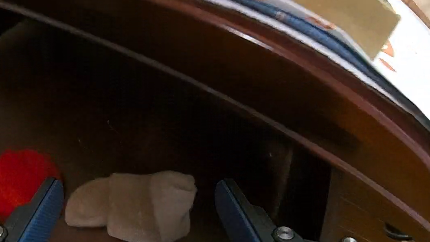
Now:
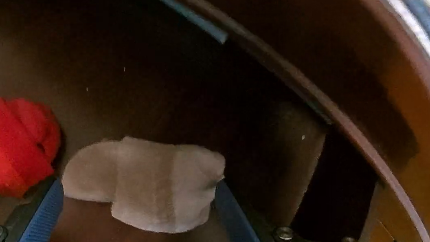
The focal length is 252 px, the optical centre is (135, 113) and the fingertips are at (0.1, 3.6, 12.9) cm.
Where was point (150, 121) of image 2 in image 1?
[132, 159]
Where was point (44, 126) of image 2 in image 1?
[47, 169]
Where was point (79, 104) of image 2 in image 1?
[74, 151]
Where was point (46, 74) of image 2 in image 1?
[45, 129]
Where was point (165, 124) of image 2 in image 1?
[144, 160]
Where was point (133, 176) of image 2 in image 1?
[122, 200]
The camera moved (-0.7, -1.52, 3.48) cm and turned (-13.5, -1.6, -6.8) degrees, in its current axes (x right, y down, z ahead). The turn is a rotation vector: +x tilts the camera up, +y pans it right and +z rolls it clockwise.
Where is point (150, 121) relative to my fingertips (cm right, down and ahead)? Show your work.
Match in image 1: (132, 159)
Lens distortion: small
Without the rotation = (132, 159) rotated by (13.5, 1.6, 6.8) degrees = (137, 99)
Shift in y = 99 - 121 = -22 px
Pixels from centre = 99 - 113 = -14 px
Depth = (focal length · move down - pixels from centre · move ahead) / shift = (252 · (-1.52) - (-14) · 3.48) / (-22) = (-383.04 - (-48.72)) / (-22) = -334.32 / (-22) = 15.2 cm
Right of the camera = (x - centre x) · depth / focal length = (150 - 135) · 15.2 / 252 = 0.9 cm
Down from the camera = (y - centre y) · depth / focal length = (121 - 113) · 15.2 / 252 = 0.5 cm
Offset = (right, down, depth) - fingertips = (0.9, 0.5, 15.2) - (0.1, 3.6, 12.9) = (0.8, -3.1, 2.3) cm
Between the fingers? no
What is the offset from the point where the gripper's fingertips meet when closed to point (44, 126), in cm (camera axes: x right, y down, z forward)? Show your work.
Match in image 1: (47, 169)
Lens distortion: too large to triangulate
Estimated depth ≈ 13.8 cm
Right of the camera ≈ -5.2 cm
Down from the camera ≈ 0.7 cm
Offset = (right, down, depth) - fingertips = (-5.2, 0.7, 13.8) - (0.1, 3.6, 12.9) = (-5.3, -2.9, 0.9) cm
Between the fingers? no
